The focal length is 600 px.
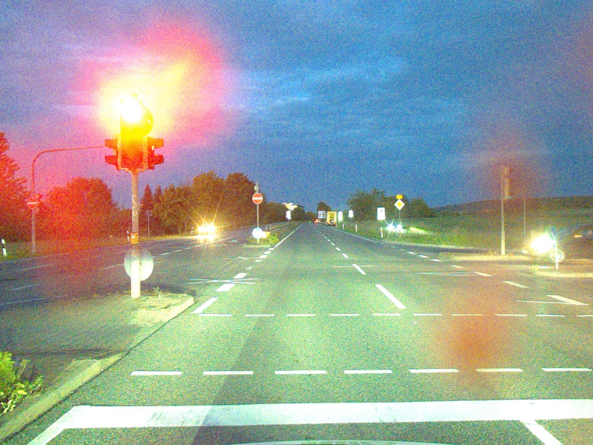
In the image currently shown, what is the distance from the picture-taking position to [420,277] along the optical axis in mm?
16502

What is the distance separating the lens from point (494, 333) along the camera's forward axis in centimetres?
815

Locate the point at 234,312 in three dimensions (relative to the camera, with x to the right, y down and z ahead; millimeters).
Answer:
(-1037, 1439, 10112)

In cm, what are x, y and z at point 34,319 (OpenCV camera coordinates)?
(-396, 139, 920)

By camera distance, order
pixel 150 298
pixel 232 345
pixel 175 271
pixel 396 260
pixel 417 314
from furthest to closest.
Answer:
pixel 396 260, pixel 175 271, pixel 150 298, pixel 417 314, pixel 232 345

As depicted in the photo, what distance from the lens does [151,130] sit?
10941 millimetres

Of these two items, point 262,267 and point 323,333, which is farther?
point 262,267

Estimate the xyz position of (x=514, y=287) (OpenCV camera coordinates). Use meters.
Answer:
(5.24, 1.48, 14.19)

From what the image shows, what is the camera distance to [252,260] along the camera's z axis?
2353cm

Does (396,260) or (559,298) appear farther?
(396,260)

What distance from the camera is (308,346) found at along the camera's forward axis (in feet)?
24.2

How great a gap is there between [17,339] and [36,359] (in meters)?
1.80

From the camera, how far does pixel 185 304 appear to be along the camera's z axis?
10.4m

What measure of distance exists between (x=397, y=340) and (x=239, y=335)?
2.12 metres

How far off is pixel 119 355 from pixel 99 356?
0.30 m

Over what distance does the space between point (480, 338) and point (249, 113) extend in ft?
93.0

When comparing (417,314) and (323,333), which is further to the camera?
(417,314)

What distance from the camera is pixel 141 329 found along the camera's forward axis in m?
8.43

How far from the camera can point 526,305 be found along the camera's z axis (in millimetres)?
11136

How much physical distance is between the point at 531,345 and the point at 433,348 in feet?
4.22

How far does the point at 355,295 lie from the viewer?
1246 cm

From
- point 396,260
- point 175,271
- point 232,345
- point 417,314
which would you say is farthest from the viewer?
point 396,260

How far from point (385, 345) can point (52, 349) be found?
398 cm
